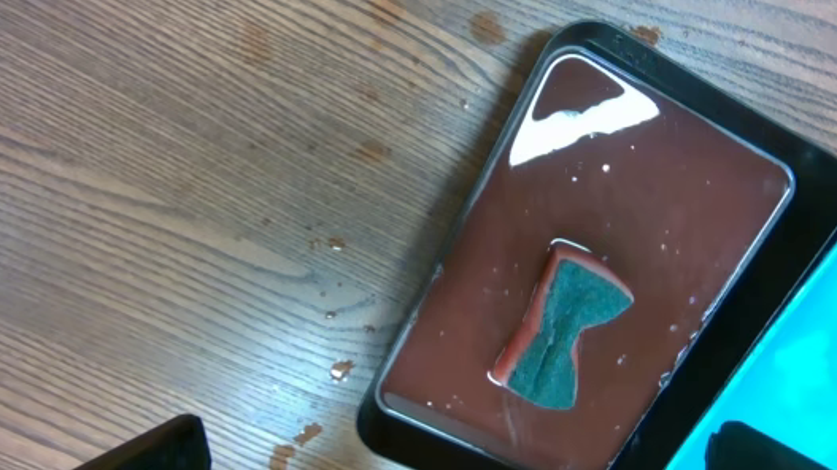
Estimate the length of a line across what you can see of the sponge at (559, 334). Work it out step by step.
True size ~ 9.3 cm
Opposite edges: (525, 398), (599, 263)
Size in the image = sqrt((599 - 525)**2 + (398 - 263)**2) = 154 px
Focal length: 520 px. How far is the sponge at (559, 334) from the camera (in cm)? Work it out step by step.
Depth = focal length * true size / size in the image = 520 * 9.3 / 154 = 31.4 cm
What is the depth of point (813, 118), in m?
0.302
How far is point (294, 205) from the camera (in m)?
0.310
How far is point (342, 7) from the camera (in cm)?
28.2
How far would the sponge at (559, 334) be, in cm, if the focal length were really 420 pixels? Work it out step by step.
Depth = focal length * true size / size in the image = 420 * 9.3 / 154 = 25.4 cm
